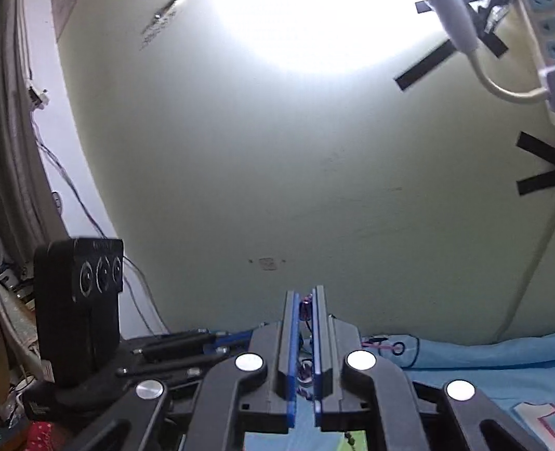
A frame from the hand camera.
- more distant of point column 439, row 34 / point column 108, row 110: Point column 108, row 110.
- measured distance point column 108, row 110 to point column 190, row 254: 41.9 cm.
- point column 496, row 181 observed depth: 29.9 cm.
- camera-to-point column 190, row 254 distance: 69.2 cm.
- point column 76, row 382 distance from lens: 13.0 cm.
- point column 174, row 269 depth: 76.1 cm.
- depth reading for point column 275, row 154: 46.1 cm.
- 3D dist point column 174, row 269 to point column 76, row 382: 64.9 cm.
